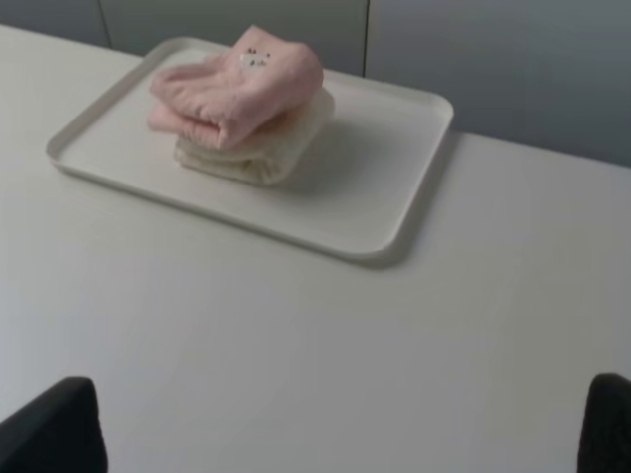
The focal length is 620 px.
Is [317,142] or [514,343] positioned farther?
[317,142]

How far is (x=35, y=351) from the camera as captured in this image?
48.7 cm

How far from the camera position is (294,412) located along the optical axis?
1.466ft

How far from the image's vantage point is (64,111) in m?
0.702

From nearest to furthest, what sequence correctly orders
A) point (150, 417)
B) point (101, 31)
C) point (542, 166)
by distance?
point (150, 417) < point (542, 166) < point (101, 31)

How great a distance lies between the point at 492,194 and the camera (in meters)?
0.611

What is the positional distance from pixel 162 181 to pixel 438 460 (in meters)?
0.373

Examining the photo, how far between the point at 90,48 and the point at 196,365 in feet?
1.655

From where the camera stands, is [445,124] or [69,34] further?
[69,34]

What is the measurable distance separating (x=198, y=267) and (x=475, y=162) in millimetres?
302

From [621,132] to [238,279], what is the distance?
492 mm

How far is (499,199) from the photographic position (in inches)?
23.87

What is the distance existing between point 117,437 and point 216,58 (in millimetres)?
383

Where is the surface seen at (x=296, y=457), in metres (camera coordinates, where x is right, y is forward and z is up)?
(-0.013, 0.423, -0.149)

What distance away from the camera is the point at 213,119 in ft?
1.849

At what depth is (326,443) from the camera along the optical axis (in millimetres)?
430

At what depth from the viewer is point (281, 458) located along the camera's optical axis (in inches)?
16.62

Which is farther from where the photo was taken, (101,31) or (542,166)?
(101,31)

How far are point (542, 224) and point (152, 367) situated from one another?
36.9cm

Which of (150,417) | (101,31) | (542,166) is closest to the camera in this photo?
(150,417)

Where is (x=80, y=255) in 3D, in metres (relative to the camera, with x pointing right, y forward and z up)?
(-0.208, 0.556, -0.017)

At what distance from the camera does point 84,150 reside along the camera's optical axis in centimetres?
65.7

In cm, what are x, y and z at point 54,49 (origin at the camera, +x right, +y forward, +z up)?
(-32.7, 79.2, 23.5)
